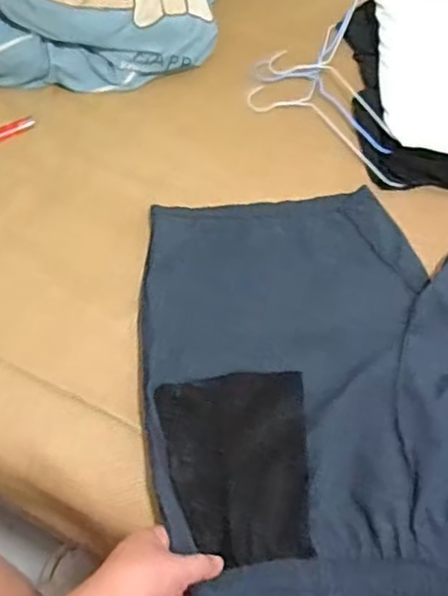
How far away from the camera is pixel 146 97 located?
3.199 ft

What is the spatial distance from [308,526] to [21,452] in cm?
31.1

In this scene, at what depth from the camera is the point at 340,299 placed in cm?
79.9

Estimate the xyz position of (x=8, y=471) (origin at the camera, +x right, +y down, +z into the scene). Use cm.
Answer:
(-23.5, 18.9, 69.2)

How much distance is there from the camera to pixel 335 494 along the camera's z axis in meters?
0.667

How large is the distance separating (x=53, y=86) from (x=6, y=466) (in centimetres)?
59.8

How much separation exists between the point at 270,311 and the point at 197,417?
16.6cm

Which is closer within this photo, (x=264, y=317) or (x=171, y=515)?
(x=171, y=515)

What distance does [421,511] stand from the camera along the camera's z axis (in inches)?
25.56

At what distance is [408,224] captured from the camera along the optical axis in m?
0.862

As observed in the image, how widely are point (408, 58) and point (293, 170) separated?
0.300 m

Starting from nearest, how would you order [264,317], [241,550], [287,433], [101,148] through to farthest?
[241,550]
[287,433]
[264,317]
[101,148]

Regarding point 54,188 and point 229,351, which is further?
point 54,188

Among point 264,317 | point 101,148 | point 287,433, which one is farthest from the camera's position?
point 101,148

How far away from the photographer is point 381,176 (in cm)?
90.7

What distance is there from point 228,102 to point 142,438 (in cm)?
55.3

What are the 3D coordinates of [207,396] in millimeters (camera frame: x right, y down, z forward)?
(-20, 111, 735)

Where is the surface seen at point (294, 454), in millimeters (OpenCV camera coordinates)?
(74, 164, 689)

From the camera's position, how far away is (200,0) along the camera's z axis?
3.254 feet

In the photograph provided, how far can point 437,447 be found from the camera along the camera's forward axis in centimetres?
67.7

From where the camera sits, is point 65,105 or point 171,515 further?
point 65,105

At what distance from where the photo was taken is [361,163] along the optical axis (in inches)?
36.07
